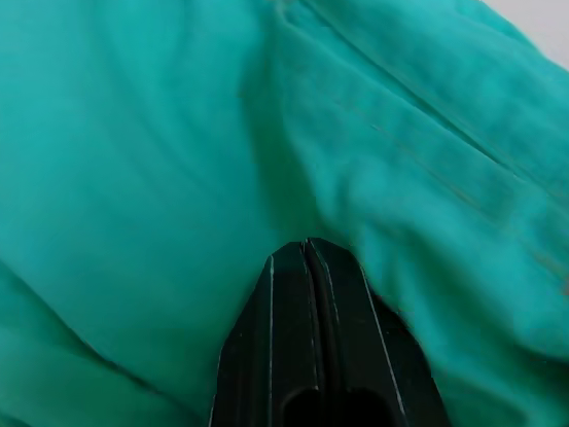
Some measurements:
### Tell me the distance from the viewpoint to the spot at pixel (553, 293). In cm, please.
About 6.8 centimeters

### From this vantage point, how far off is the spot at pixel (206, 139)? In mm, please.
About 104 millimeters

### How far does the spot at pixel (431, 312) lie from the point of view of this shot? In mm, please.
About 70 millimeters

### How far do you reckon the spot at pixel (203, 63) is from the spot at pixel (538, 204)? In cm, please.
About 8.9 centimeters

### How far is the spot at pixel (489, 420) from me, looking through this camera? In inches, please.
About 2.6 inches

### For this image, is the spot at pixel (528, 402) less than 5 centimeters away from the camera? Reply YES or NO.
NO

